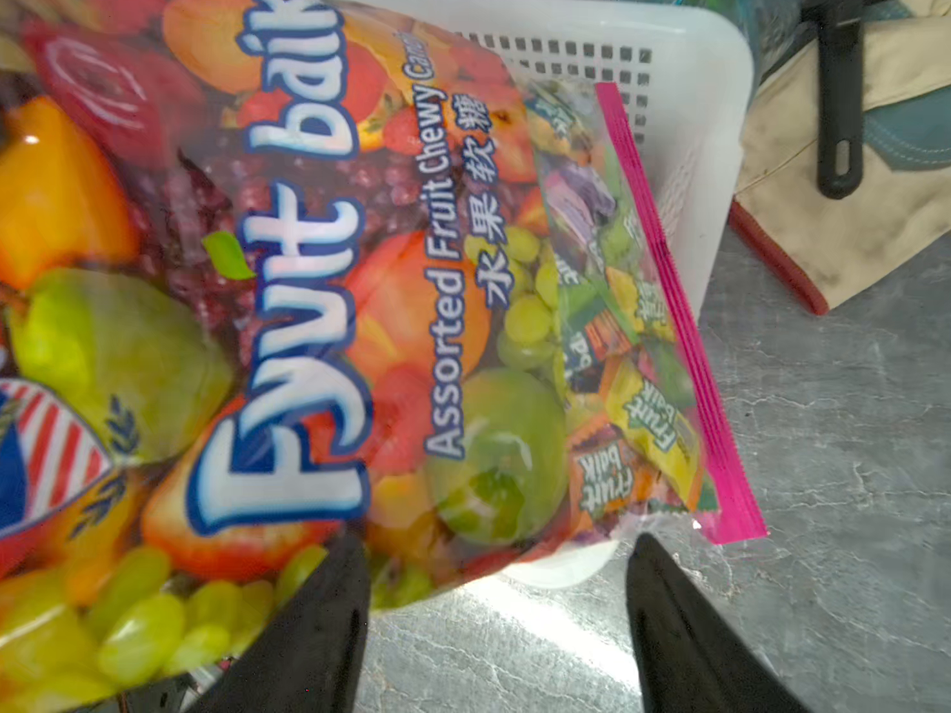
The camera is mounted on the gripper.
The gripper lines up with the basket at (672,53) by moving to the right.
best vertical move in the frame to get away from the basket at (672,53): down
